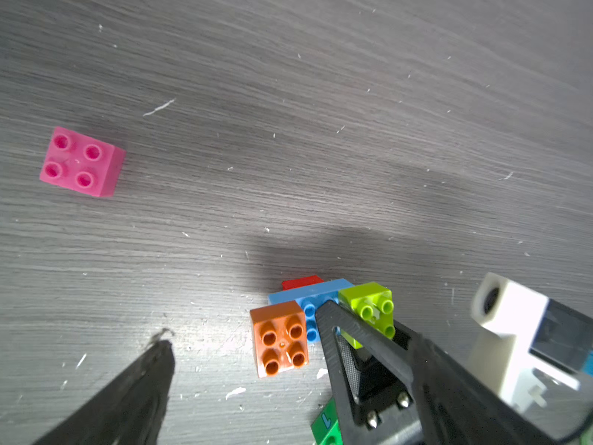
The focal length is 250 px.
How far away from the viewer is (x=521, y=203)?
28.8cm

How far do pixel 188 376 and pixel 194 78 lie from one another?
0.211m

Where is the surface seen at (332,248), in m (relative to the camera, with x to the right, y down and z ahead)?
(0.032, 0.021, 0.222)

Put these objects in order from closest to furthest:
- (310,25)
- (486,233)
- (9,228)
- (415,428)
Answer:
1. (415,428)
2. (9,228)
3. (310,25)
4. (486,233)

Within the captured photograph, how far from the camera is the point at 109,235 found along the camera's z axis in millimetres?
169

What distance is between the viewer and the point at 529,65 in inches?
10.82

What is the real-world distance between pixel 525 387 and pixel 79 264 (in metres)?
0.287

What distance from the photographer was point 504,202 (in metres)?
0.279

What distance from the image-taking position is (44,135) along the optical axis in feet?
0.502

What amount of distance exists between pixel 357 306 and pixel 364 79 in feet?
0.583

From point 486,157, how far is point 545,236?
129 millimetres

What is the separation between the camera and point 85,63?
155mm

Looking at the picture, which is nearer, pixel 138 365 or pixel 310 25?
pixel 138 365

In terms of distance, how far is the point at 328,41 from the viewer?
8.04 inches

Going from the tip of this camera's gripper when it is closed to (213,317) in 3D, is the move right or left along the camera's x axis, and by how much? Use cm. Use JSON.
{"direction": "left", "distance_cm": 6.2}

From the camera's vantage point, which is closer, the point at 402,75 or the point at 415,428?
the point at 415,428

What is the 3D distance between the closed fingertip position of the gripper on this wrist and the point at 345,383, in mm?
77

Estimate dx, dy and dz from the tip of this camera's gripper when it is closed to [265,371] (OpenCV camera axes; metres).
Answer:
(-0.016, 0.037, 0.057)

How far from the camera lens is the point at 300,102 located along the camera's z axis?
20.2 cm

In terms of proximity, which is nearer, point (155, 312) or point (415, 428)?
point (415, 428)

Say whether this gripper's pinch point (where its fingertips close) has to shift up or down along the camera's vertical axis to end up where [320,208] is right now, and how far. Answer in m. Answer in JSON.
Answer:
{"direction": "up", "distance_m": 0.059}

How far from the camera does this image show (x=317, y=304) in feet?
0.586

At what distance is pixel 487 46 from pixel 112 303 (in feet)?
1.325

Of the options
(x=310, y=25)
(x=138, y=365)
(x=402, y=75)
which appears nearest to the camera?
(x=138, y=365)

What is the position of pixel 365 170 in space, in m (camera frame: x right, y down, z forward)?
(0.062, -0.044, 0.225)

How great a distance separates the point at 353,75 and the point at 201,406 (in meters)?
0.285

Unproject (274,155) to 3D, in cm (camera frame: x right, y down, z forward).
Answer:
(-1.8, -5.1, 19.8)
